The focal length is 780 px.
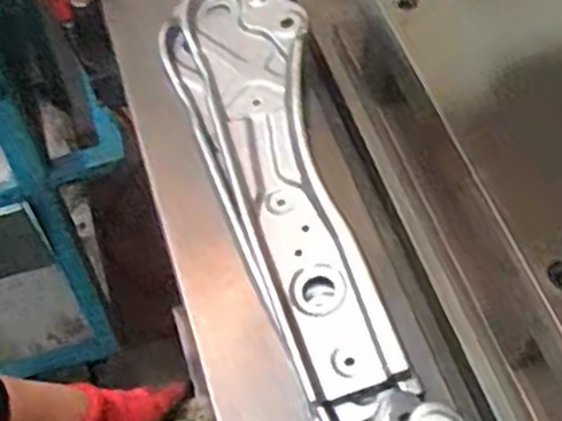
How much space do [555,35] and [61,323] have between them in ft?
3.809

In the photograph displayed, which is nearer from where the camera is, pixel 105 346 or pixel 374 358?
pixel 374 358

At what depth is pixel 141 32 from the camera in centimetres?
89.0

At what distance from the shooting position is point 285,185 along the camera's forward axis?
0.644 m

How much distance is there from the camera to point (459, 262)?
26.64 inches

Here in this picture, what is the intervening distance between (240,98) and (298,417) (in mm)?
282

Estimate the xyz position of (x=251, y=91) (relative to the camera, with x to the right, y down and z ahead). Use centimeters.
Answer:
(-2.7, -10.7, 69.7)

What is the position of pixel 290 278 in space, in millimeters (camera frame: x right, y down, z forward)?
(7, 52, 604)

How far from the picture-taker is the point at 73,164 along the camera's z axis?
101.6cm

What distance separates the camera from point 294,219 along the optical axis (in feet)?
2.066

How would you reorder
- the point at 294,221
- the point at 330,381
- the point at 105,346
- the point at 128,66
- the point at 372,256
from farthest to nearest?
the point at 105,346, the point at 128,66, the point at 372,256, the point at 294,221, the point at 330,381

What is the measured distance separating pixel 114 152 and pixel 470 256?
1.745 feet

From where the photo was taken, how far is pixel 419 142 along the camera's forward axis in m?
0.671

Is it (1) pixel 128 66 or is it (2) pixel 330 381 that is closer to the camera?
(2) pixel 330 381

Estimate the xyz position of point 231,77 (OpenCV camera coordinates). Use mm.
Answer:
(-46, -124, 715)

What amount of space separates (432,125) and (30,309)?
1078 millimetres

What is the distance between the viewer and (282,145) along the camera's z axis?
654mm

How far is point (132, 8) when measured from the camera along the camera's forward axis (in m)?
0.866

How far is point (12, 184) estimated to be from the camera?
3.235 ft

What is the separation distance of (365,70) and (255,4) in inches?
5.31

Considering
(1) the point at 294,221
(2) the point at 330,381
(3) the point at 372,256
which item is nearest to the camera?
(2) the point at 330,381

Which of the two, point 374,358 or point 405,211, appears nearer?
point 374,358

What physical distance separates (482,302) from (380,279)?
0.421 feet
